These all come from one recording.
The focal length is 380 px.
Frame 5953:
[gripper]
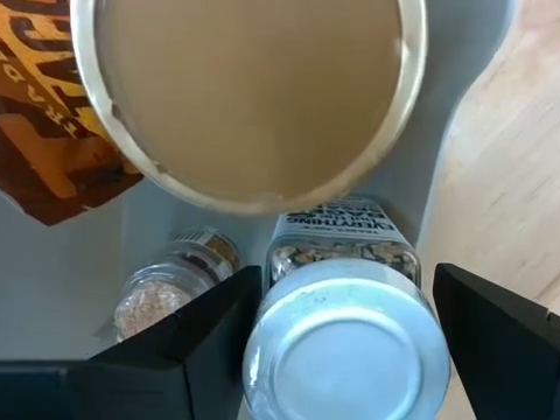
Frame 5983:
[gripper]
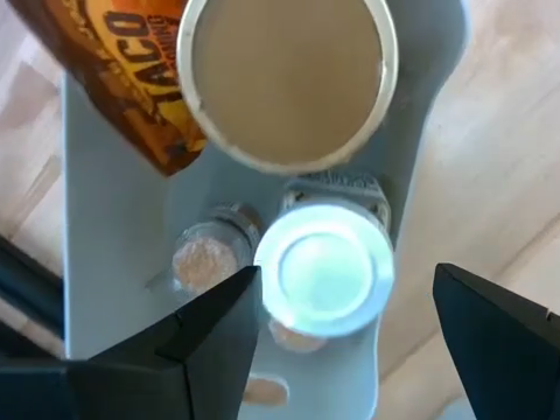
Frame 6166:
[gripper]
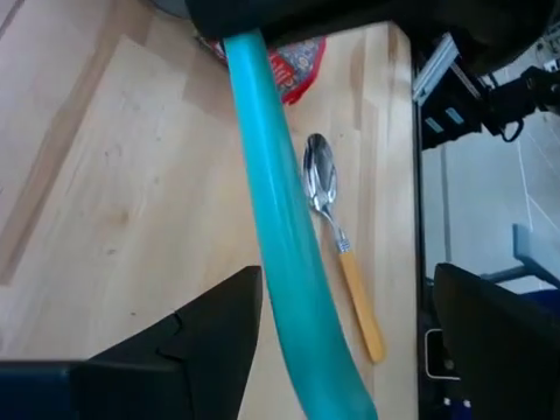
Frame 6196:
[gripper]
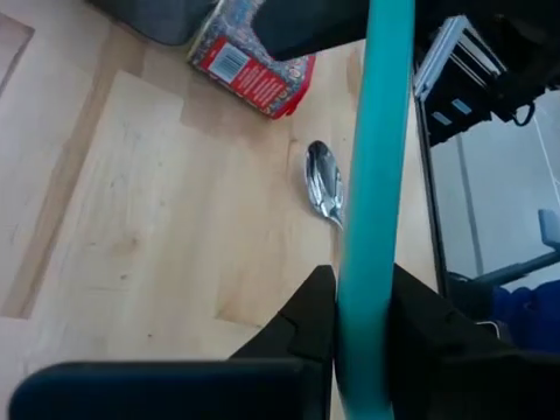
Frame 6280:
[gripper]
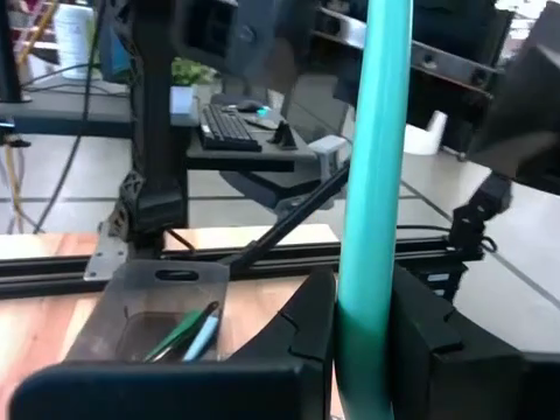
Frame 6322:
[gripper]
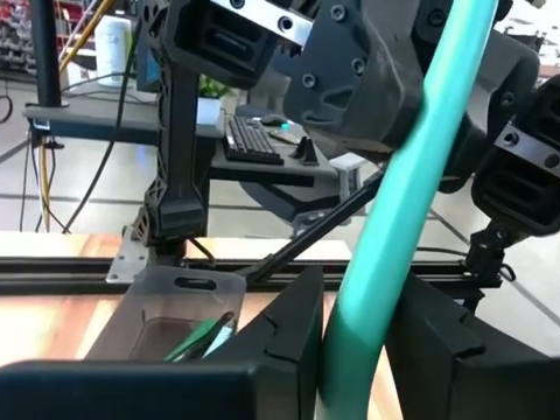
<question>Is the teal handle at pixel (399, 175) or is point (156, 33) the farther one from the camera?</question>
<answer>Point (156, 33).</answer>
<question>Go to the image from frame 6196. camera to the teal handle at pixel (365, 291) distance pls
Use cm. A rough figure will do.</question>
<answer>8 cm.</answer>
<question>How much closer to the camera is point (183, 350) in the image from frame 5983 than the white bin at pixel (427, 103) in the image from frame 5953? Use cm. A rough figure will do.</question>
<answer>10 cm.</answer>
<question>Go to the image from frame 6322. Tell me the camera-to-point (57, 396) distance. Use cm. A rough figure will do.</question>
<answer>4 cm.</answer>
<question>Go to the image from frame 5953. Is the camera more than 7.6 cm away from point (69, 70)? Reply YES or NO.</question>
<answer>YES.</answer>
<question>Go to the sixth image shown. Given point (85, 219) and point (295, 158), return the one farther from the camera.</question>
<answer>Point (85, 219).</answer>
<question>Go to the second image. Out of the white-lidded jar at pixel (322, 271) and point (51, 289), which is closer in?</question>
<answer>The white-lidded jar at pixel (322, 271).</answer>
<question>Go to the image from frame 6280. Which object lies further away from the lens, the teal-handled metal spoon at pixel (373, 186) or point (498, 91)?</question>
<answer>Point (498, 91).</answer>
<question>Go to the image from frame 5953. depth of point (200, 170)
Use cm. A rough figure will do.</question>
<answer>7 cm.</answer>
